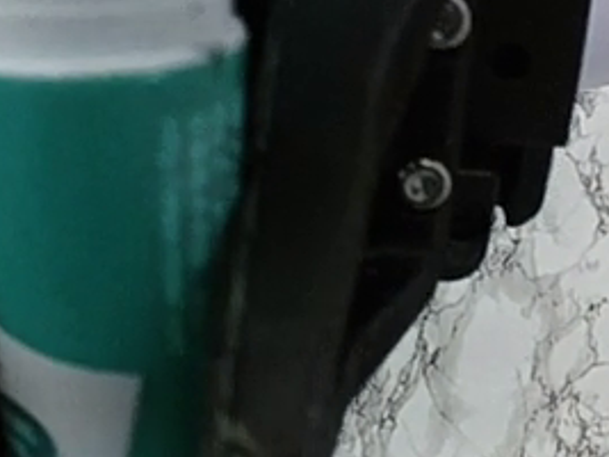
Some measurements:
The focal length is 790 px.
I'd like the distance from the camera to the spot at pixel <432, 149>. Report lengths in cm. 9.6 cm
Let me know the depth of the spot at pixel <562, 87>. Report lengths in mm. 111 mm
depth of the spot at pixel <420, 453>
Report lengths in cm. 48.1 cm
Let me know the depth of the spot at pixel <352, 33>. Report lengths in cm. 6.1 cm
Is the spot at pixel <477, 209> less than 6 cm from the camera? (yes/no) no
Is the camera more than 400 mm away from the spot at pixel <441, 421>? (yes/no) yes
